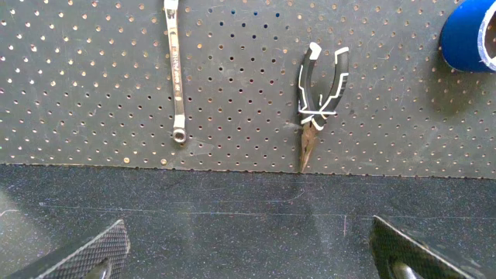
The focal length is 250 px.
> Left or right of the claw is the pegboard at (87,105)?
The answer is left.
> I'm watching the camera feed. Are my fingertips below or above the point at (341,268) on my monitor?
In the image, the fingertips are above the point at (341,268).
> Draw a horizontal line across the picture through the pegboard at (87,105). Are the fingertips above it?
No.
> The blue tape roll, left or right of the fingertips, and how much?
23.5 cm to the right, approximately.
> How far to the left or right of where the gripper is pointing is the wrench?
It comes to 9.4 cm to the left.
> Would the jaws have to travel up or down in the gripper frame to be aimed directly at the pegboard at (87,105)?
Move the gripper down.
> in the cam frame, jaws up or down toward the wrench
Up, toward the wrench.
